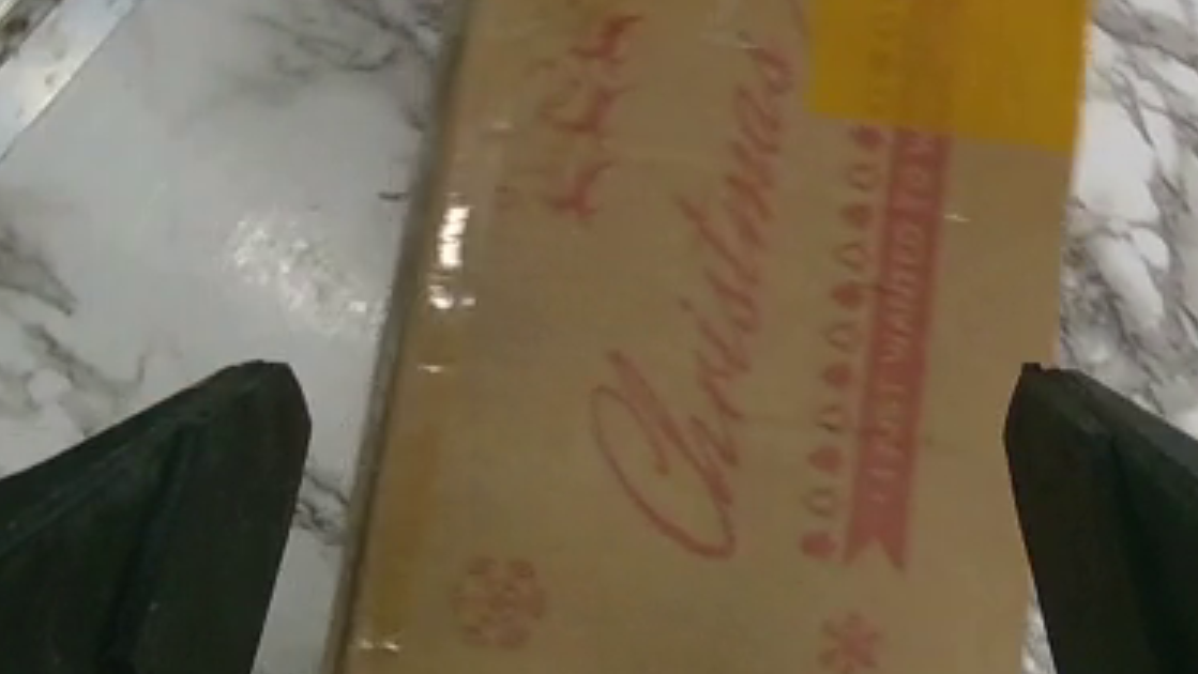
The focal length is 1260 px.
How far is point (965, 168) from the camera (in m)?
0.27
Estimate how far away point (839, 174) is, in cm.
26.4
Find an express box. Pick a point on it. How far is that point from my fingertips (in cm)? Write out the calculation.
Where the fingertips would meet: at (654, 396), depth ≈ 14.9 cm
Express box: at (733, 669), depth ≈ 24.4 cm
Forward = object depth − fingertip depth = 24.4 − 14.9 = 9.5 cm
Right of the fingertips ≈ 1.1 cm
Down from the fingertips ≈ 6.5 cm
Straight-line distance = √(forward² + right² + down²) = √(9.5² + 1.1² + 6.5²) = 11.6 cm
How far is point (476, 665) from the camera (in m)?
0.23
